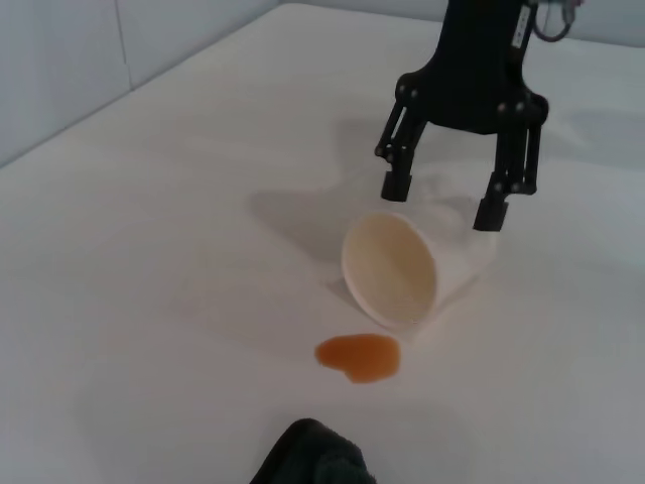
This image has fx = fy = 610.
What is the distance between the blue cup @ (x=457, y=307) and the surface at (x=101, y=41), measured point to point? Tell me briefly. I don't see any blue cup in this image.
At which pixel can you see the tipped white paper cup, and how far away, in cm? (x=403, y=267), 37.2 centimetres
